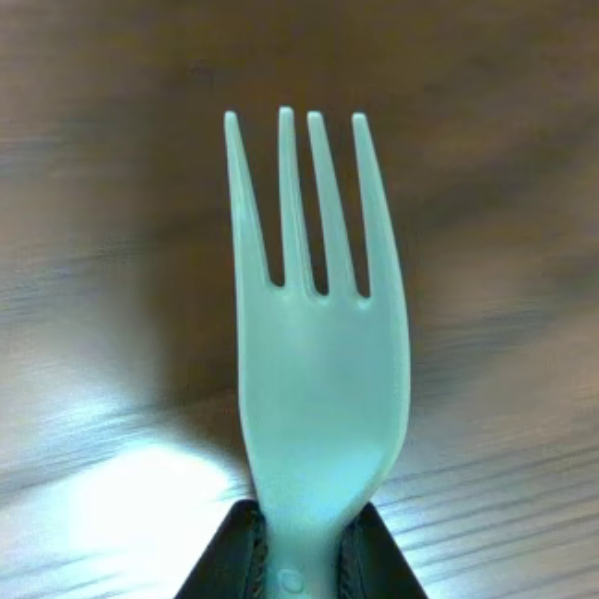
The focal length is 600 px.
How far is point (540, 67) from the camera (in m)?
0.085
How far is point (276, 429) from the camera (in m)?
0.089
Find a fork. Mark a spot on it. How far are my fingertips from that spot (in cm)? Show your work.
Where the fingertips would meet: pixel (298, 550), depth ≈ 9.5 cm
Fork: pixel (324, 341), depth ≈ 8.6 cm
Forward = object depth - fingertip depth = 8.6 - 9.5 = -0.9 cm
Right of the fingertips ≈ 0.4 cm
Down from the fingertips ≈ -3.3 cm
Straight-line distance = √(forward² + right² + down²) = √((-0.9)² + 0.4² + (-3.3)²) = 3.4 cm
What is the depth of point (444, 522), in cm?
10.9
